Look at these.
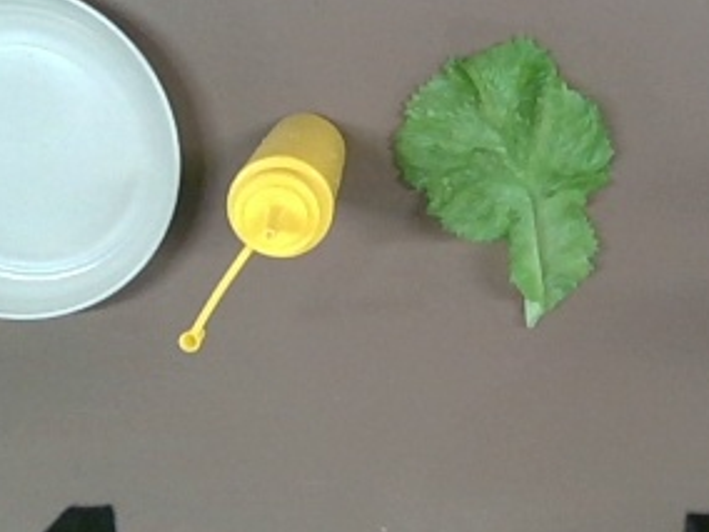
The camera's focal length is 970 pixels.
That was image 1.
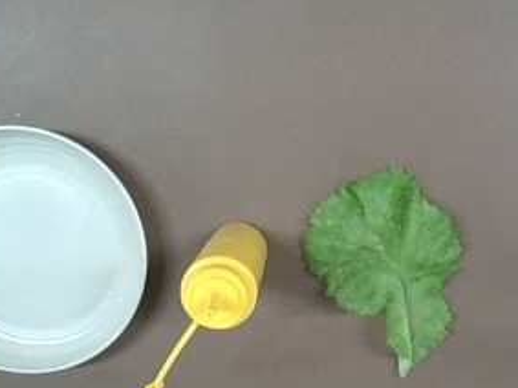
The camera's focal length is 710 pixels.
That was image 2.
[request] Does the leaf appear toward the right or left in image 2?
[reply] right
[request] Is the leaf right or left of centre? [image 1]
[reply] right
